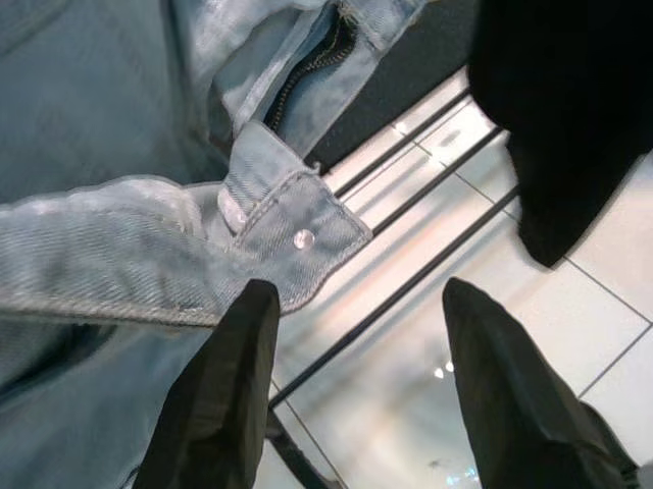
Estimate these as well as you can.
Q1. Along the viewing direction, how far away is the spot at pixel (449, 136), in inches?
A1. 35.4 in

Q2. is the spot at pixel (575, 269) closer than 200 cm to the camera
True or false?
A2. true

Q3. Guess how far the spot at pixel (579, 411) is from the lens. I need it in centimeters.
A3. 6.4 cm

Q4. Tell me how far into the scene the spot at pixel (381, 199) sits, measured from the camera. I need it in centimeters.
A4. 85.0 cm

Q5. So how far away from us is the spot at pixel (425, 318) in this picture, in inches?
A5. 29.0 in

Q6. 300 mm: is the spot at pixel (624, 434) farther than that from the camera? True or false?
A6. true

